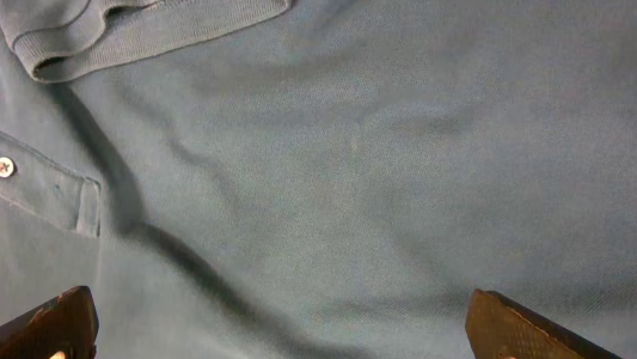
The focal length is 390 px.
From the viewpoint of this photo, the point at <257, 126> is 21.0 cm away.
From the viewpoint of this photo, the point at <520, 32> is 19.6 cm away.
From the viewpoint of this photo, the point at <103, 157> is 21.9 cm away.
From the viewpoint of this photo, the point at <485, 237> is 20.5 cm away.
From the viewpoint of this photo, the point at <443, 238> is 20.6 cm away.
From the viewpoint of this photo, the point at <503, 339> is 8.5 cm away.
